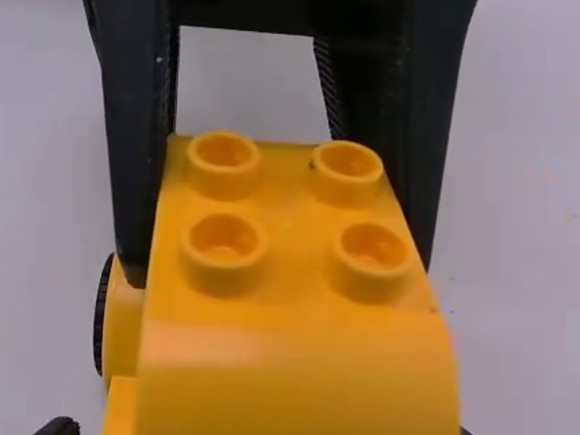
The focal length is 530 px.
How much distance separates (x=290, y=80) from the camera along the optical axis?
219mm

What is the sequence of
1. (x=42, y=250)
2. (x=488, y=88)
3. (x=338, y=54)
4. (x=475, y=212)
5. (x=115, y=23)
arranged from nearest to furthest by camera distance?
(x=115, y=23) < (x=338, y=54) < (x=42, y=250) < (x=475, y=212) < (x=488, y=88)

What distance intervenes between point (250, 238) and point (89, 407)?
0.071 metres

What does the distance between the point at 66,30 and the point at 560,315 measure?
0.217m

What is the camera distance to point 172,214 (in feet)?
0.218

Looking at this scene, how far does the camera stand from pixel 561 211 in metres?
0.179

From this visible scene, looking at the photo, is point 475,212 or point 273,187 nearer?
point 273,187

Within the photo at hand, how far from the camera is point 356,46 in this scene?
10.6 cm

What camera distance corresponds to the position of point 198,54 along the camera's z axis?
0.739 ft

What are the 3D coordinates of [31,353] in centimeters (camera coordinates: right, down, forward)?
(-5.9, 3.1, 11.4)

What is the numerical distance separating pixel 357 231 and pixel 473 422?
76mm

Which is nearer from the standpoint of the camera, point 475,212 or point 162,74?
point 162,74

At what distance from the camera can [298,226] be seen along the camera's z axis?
6.8 cm

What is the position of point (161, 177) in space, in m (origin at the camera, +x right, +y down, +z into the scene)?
(-0.018, -0.005, 0.072)

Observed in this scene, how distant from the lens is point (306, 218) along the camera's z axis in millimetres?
69

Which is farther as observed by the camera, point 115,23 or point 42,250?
point 42,250

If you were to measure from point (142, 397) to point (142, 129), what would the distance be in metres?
0.036

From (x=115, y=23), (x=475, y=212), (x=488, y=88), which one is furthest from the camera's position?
(x=488, y=88)

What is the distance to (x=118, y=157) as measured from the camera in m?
0.069

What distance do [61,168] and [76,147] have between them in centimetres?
1.1

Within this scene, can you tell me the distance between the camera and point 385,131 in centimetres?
8.1

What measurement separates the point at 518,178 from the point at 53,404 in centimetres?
16.1

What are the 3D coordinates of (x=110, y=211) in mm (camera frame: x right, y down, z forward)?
(-52, -2, 151)
